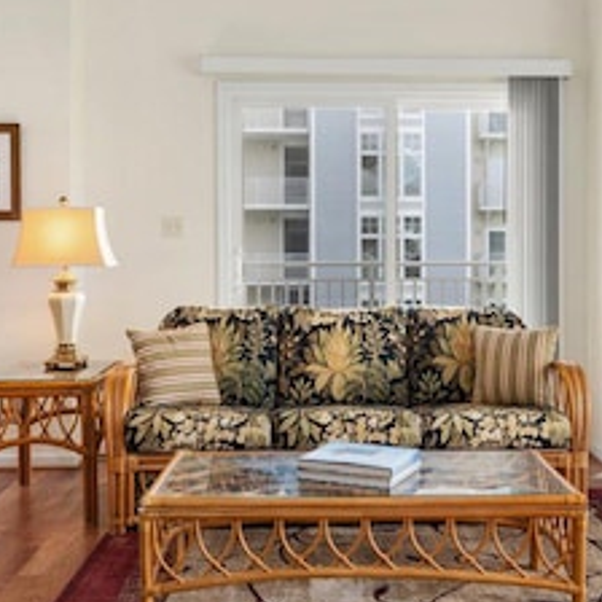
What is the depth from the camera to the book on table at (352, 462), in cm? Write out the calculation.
Edges: (298, 459), (418, 470)
Actual span parallel to the image plane ≈ 34.6 cm
Span in pixels = √((418 − 298)² + (470 − 459)²) = 121 px
Focal length ≈ 910 px
Depth = focal length × actual span / span in pixels = 910 × 34.6 / 121 = 260.2 cm
